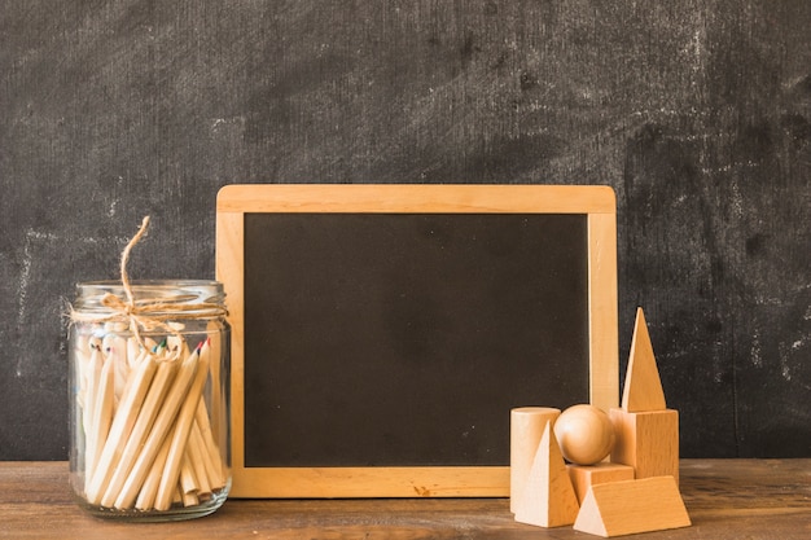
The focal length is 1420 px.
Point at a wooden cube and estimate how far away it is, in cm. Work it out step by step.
Pixel: (647, 442)
Edges: (613, 408), (678, 473)
Apparent size = √((678 − 613)² + (473 − 408)²) = 92 px
Actual size ≈ 5.1 cm
Distance from the camera = focal length × actual size / apparent size = 1420 × 5.1 / 92 = 78.7 cm
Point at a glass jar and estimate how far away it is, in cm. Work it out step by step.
Pixel: (149, 399)
Edges: (147, 282), (152, 518)
Apparent size = √((152 − 147)² + (518 − 282)²) = 236 px
Actual size ≈ 13.0 cm
Distance from the camera = focal length × actual size / apparent size = 1420 × 13.0 / 236 = 78.2 cm
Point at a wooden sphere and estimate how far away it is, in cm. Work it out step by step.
Pixel: (584, 434)
Edges: (566, 409), (603, 459)
Apparent size = √((603 − 566)² + (459 − 409)²) = 62 px
Actual size ≈ 3.3 cm
Distance from the camera = focal length × actual size / apparent size = 1420 × 3.3 / 62 = 75.6 cm
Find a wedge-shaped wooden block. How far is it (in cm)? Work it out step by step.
Pixel: (632, 508)
Edges: (578, 514), (683, 501)
Apparent size = √((683 − 578)² + (514 − 501)²) = 106 px
Actual size ≈ 5.6 cm
Distance from the camera = focal length × actual size / apparent size = 1420 × 5.6 / 106 = 75.0 cm
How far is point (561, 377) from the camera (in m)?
0.843
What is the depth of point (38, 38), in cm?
94.8
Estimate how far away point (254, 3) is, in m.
0.949
